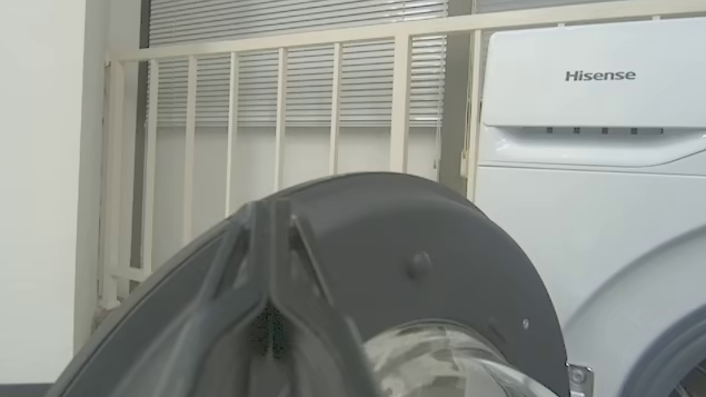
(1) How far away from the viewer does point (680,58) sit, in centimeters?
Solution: Approx. 48cm
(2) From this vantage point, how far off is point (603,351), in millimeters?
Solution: Approx. 530mm
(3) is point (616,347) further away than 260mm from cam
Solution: Yes
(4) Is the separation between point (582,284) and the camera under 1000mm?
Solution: Yes
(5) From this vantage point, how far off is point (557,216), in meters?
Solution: Approx. 0.53m
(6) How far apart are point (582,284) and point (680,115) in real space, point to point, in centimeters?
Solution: Approx. 17cm
